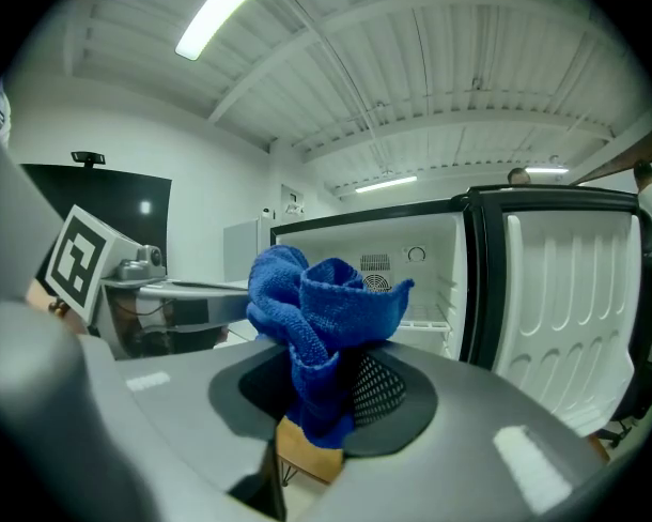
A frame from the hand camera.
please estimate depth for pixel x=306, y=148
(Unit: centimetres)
231.2 centimetres

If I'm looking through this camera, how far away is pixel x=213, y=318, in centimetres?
11.0 centimetres

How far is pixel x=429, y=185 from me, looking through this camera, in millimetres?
2914 millimetres

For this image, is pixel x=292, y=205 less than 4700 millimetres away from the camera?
yes

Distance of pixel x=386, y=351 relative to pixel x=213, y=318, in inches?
4.9 inches

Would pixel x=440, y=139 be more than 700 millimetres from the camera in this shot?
yes

